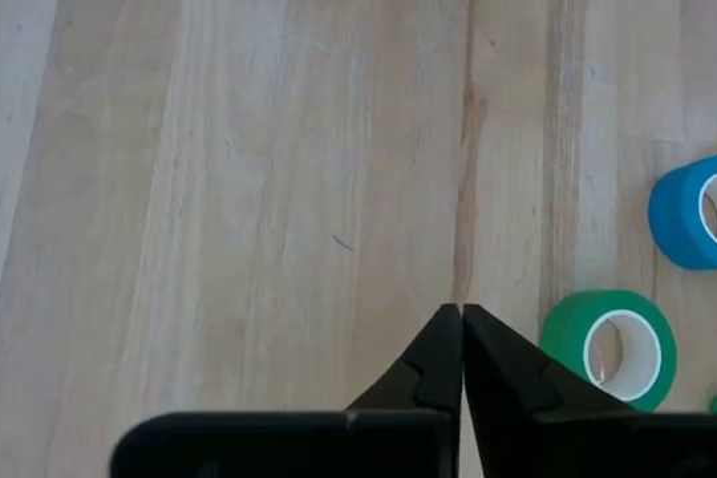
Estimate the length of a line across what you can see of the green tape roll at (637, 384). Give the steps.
Real span ≈ 6.3 cm
Edges: (557, 305), (673, 372)
Span in the image = √((673 - 557)² + (372 - 305)²) = 134 px
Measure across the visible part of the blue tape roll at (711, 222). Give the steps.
Real span ≈ 6.1 cm
Edges: (711, 157), (711, 268)
Span in the image = 268 - 157 = 111 px
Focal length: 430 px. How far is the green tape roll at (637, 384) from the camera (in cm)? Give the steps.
Depth = focal length · real span / span in the image = 430 · 6.3 / 134 = 20.2 cm
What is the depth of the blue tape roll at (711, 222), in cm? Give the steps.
Depth = focal length · real span / span in the image = 430 · 6.1 / 111 = 23.6 cm
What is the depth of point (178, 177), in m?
0.189
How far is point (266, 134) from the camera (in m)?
0.200
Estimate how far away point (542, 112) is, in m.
0.237
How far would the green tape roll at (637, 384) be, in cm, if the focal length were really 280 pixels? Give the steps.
Depth = focal length · real span / span in the image = 280 · 6.3 / 134 = 13.2 cm
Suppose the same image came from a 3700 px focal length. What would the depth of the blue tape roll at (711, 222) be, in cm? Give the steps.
Depth = focal length · real span / span in the image = 3700 · 6.1 / 111 = 203.3 cm
